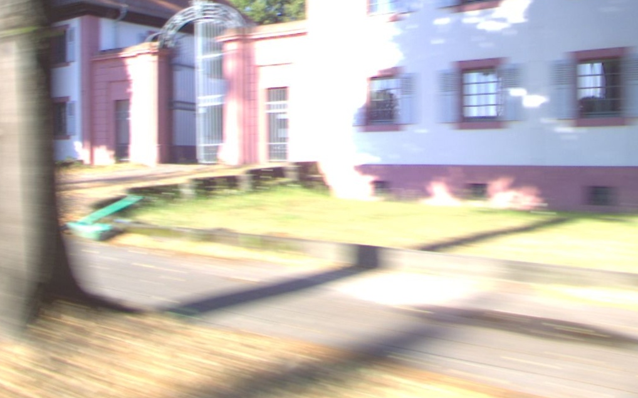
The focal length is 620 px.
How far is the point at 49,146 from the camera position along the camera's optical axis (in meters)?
4.35

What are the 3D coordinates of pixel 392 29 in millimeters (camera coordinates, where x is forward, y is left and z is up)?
(16899, -2075, 4595)

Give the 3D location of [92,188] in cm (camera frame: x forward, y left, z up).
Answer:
(1618, 563, 29)

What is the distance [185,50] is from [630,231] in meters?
24.4

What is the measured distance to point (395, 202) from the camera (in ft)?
46.2

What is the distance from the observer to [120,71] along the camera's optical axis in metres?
25.2

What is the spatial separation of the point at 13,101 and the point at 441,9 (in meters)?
13.4

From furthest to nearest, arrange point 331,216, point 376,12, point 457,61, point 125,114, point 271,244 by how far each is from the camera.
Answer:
point 125,114
point 376,12
point 457,61
point 331,216
point 271,244

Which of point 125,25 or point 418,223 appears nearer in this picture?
point 418,223

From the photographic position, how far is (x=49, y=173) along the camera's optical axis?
14.2 ft

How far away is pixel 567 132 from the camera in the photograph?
14.1m

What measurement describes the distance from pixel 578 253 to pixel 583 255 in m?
0.13

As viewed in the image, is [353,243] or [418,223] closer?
[353,243]

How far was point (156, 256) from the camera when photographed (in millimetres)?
7943

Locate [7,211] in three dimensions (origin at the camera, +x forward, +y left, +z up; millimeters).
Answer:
(4399, 2067, -67)

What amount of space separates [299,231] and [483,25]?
8722 millimetres

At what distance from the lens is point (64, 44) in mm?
4483

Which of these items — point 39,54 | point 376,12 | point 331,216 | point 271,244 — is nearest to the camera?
point 39,54

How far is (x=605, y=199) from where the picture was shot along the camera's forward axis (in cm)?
1373

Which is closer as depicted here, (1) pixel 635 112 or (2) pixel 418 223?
(2) pixel 418 223

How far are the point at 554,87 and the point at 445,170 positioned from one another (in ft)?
11.7

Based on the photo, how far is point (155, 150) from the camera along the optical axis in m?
23.7

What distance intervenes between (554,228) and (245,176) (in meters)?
8.50
